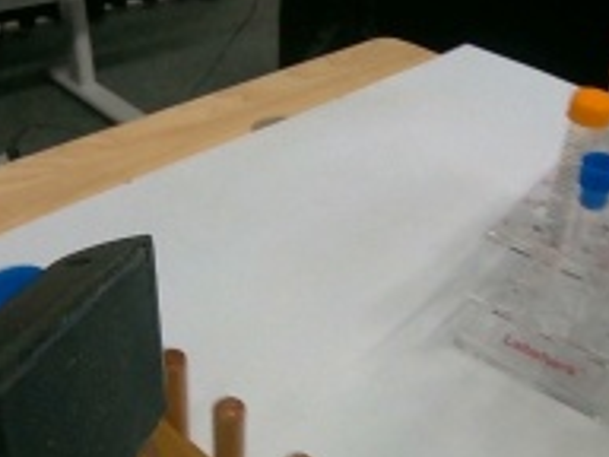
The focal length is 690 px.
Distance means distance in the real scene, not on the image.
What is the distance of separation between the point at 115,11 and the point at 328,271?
231.2cm

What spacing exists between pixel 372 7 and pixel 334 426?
1374 millimetres

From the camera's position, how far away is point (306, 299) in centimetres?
36.3

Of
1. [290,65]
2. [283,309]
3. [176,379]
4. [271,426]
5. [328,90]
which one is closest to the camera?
[176,379]

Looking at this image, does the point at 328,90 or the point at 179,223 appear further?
the point at 328,90

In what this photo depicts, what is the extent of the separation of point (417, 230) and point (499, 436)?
15.6cm

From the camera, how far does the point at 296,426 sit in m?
0.30

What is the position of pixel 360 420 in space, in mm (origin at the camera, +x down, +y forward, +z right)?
(84, 300, 25)

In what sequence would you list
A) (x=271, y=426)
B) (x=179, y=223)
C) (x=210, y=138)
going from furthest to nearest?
(x=210, y=138) → (x=179, y=223) → (x=271, y=426)

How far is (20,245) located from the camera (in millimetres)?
390

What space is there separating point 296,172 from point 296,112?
0.13 meters

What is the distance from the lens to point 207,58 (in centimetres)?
220.1

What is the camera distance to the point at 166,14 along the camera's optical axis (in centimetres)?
249.9

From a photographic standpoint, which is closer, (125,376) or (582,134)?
(125,376)

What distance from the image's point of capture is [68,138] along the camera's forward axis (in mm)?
1746

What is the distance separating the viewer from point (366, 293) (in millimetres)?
370

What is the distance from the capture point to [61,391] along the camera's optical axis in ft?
0.24

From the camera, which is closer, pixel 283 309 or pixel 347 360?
pixel 347 360

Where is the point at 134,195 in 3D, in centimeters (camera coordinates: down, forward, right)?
(-2.0, 43.6, -10.1)

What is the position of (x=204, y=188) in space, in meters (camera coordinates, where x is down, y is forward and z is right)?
(-0.025, 0.445, -0.061)

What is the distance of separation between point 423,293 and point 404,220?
6.9 centimetres

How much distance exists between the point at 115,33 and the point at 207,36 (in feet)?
0.94

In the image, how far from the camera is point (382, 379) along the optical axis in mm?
320
